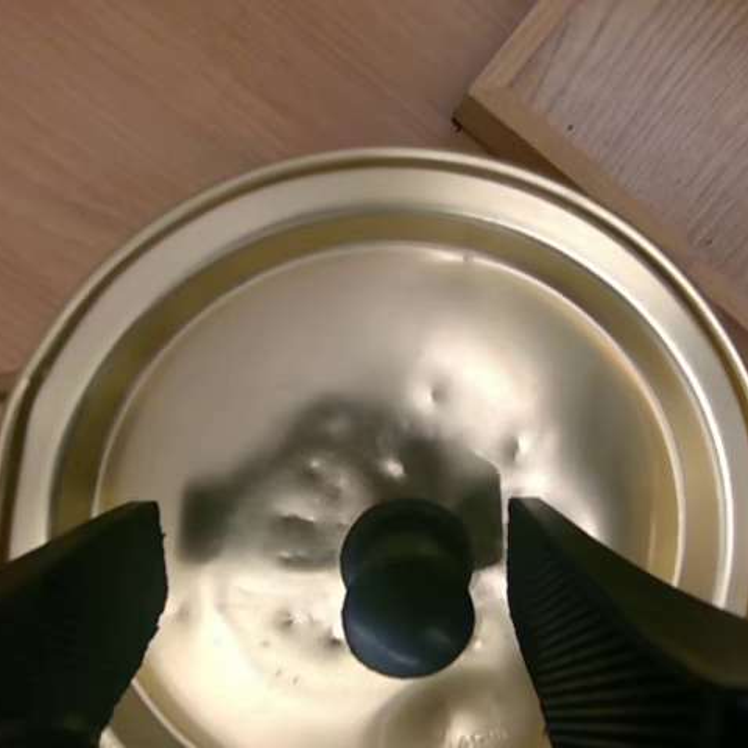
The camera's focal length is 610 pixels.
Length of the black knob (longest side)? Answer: 3 cm
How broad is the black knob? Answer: 2 cm
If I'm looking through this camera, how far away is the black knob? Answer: 10 cm
